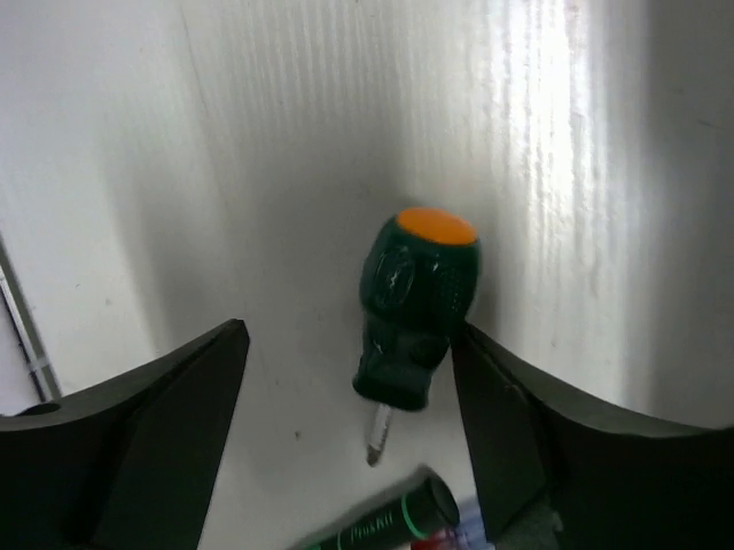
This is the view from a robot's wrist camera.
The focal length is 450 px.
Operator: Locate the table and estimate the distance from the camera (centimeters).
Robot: (149, 172), 15 centimeters
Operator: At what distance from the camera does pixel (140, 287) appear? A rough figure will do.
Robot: Roughly 17 centimeters from the viewpoint.
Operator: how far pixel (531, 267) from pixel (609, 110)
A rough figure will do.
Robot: Straight line: 5 centimeters.
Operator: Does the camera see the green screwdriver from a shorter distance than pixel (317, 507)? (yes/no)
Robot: yes
